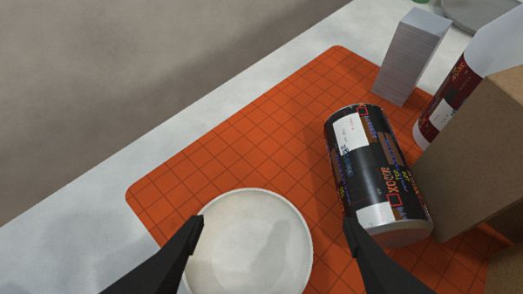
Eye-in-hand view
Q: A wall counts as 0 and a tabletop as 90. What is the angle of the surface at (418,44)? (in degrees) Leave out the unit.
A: 0
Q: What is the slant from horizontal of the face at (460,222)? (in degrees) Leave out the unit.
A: 90
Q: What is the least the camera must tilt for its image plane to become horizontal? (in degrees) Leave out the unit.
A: 34
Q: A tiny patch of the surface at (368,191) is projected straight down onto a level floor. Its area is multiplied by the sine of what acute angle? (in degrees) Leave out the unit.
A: 56
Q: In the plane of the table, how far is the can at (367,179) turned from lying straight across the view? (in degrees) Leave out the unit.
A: 87
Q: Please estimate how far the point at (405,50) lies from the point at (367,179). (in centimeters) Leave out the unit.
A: 16.6
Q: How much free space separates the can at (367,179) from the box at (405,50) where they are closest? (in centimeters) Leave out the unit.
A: 7.0
